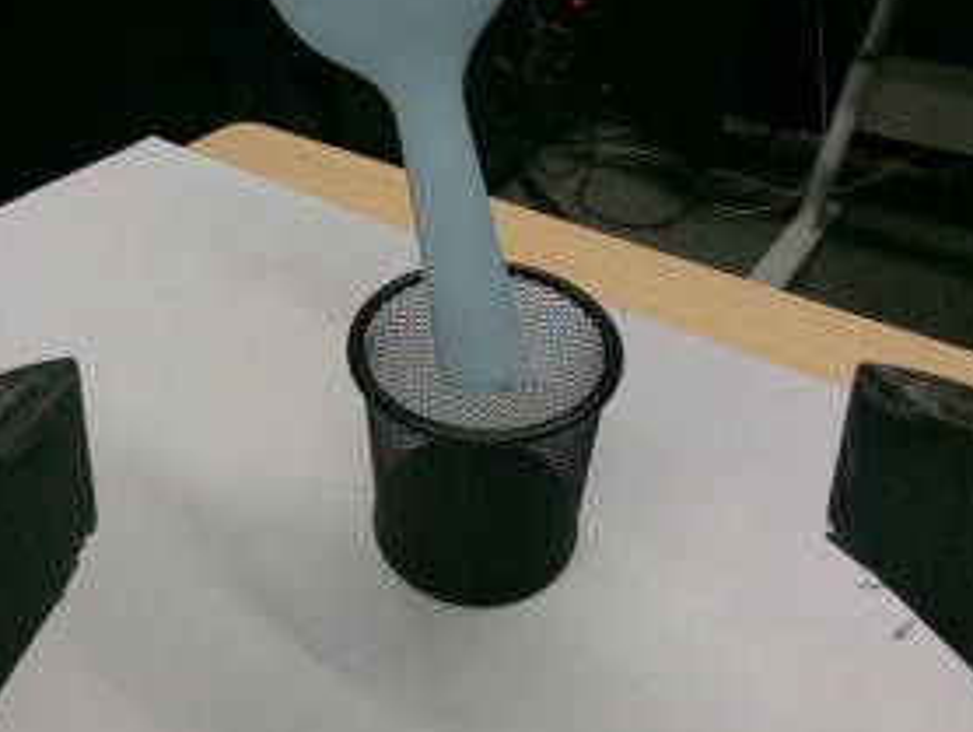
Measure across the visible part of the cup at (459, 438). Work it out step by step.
True span ≈ 7.2 cm
Opposite edges: (372, 445), (595, 428)
Span in pixels = √((595 - 372)² + (445 - 428)²) = 224 px
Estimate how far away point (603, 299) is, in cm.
46.2
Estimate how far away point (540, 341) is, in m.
0.29
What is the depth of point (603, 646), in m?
0.27
